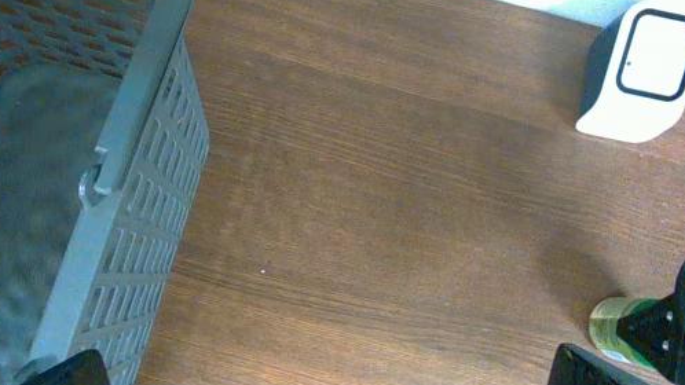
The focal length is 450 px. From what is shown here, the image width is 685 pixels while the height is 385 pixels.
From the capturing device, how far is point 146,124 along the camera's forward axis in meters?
0.236

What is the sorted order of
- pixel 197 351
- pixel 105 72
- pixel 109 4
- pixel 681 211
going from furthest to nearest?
pixel 681 211, pixel 105 72, pixel 197 351, pixel 109 4

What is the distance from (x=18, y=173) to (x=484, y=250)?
1.691 feet

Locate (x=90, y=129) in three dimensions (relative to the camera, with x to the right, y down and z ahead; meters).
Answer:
(-0.277, -0.069, 0.486)

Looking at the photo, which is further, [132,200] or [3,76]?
[3,76]

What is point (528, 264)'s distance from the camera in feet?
1.644

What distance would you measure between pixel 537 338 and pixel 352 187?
0.859 ft

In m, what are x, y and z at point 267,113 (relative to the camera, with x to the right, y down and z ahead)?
(-0.086, -0.091, 0.517)

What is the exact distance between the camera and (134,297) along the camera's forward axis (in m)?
0.339

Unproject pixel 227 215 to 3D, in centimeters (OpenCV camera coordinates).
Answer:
(-12.6, 2.5, 48.8)

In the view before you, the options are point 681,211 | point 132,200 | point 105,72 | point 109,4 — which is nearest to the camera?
point 132,200

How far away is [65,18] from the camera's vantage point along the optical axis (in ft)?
1.314

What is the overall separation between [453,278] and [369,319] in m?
0.104

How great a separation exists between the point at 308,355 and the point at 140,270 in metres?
0.206

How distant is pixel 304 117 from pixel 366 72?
93 mm

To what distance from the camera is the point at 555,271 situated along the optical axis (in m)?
0.502

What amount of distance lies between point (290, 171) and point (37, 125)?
0.281m

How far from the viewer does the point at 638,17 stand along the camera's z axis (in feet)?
1.560

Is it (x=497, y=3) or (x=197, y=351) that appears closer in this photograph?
(x=197, y=351)

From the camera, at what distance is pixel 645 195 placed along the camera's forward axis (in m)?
0.529

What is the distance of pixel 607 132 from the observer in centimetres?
53.3

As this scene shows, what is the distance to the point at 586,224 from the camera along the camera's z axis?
20.33 inches

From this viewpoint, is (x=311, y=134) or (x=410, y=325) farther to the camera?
(x=311, y=134)
